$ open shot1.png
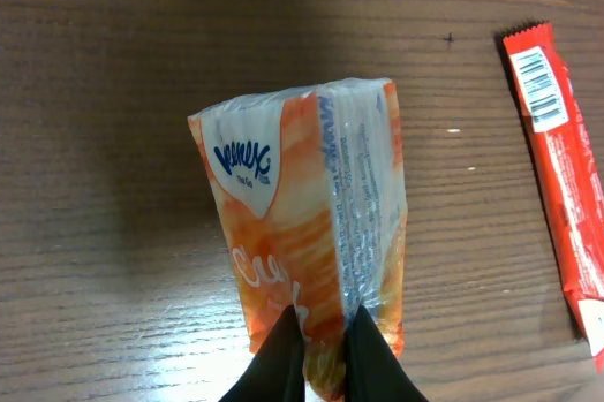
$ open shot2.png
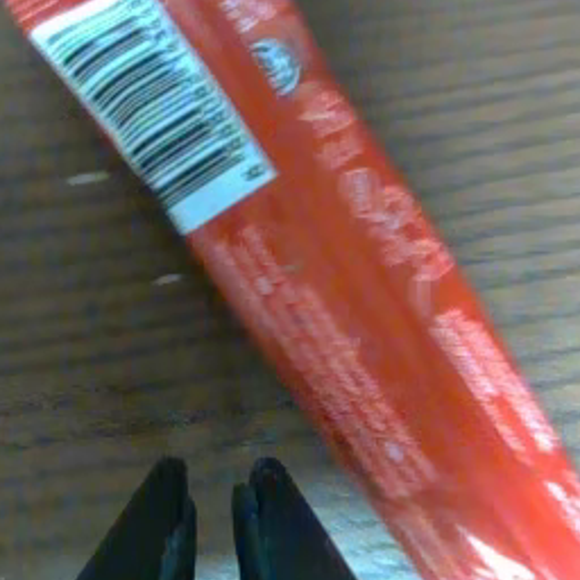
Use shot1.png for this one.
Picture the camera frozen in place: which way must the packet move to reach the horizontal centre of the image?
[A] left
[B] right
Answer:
A
